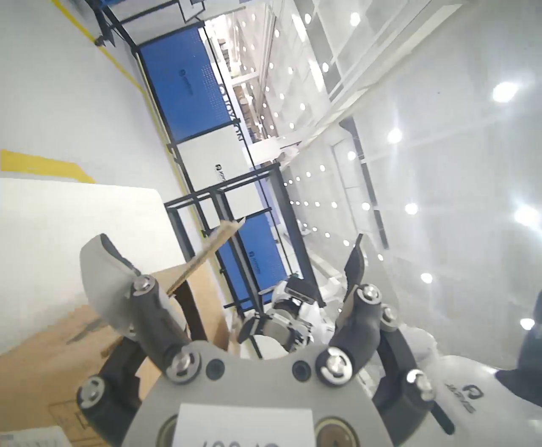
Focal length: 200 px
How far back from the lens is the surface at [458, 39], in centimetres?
312.0
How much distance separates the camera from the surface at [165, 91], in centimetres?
272.4
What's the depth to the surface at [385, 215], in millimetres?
4910
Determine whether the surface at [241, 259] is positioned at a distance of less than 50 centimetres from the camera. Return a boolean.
false
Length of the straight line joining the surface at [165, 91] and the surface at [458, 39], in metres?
5.111
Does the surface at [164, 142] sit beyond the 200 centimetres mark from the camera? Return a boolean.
true
